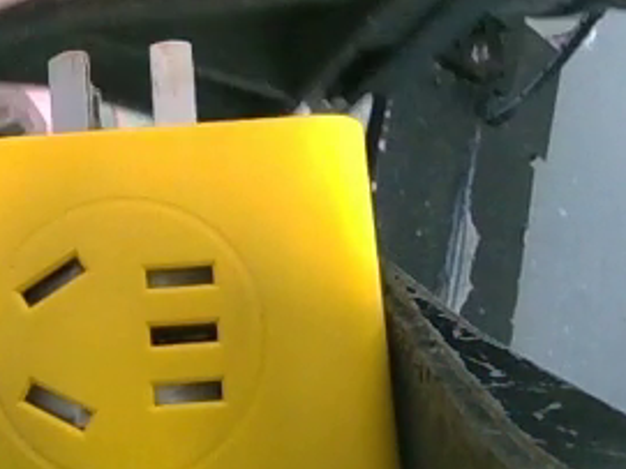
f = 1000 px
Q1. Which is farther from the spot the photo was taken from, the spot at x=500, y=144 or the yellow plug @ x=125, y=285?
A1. The spot at x=500, y=144

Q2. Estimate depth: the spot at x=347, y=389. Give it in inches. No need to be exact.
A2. ~4 inches

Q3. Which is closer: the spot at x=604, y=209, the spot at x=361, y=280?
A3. The spot at x=361, y=280

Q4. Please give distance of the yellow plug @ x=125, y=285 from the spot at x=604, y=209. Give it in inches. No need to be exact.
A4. ~21 inches

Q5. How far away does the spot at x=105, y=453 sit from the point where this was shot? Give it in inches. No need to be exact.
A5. ~4 inches

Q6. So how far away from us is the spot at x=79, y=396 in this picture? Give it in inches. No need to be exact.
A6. ~4 inches

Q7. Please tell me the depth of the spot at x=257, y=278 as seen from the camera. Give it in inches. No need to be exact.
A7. ~4 inches

